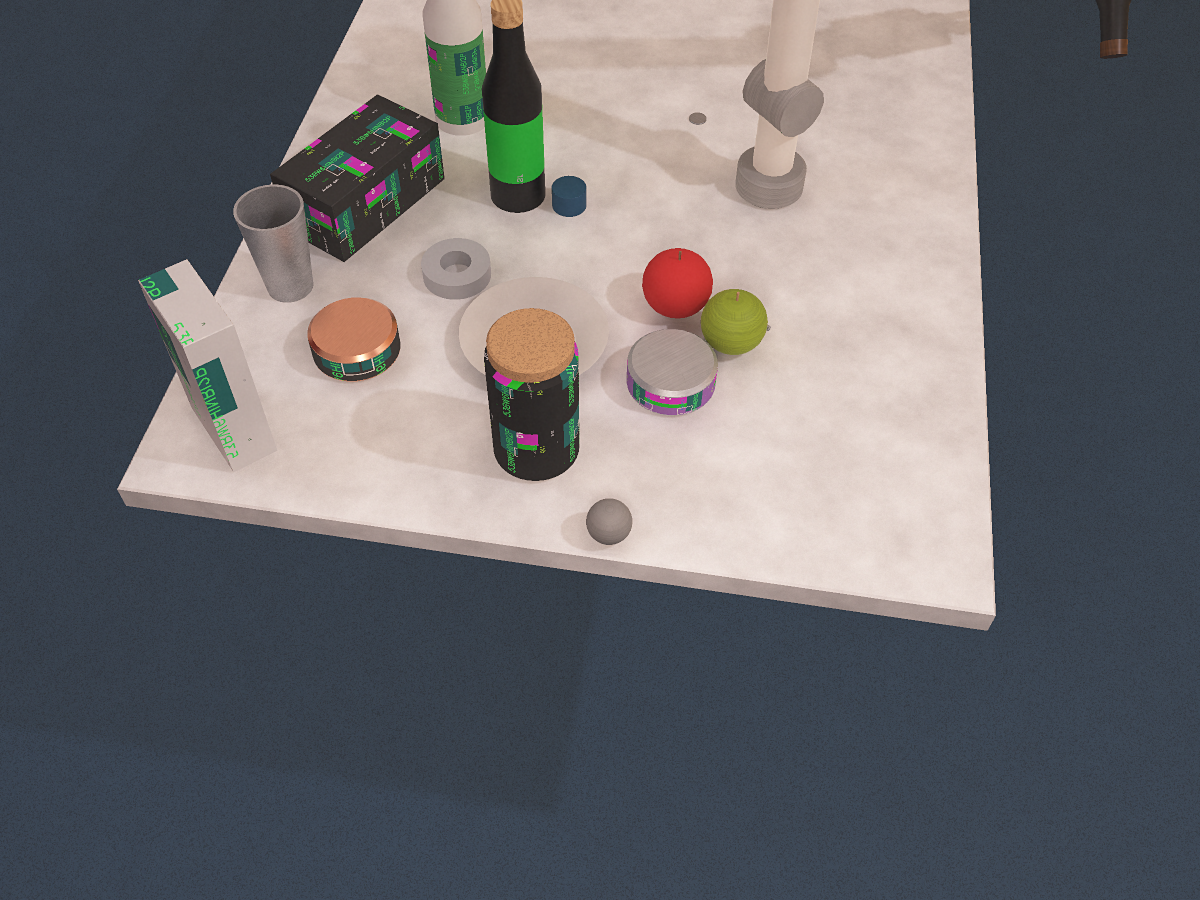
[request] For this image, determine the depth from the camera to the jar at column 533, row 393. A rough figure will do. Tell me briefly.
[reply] Depth: 38 inches.
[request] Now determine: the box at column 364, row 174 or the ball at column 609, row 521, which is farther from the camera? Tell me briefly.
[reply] The box is further away.
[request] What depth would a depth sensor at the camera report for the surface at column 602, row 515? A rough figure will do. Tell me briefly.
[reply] About 39 inches.
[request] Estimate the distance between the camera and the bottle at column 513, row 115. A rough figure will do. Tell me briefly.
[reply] Depth: 46 inches.
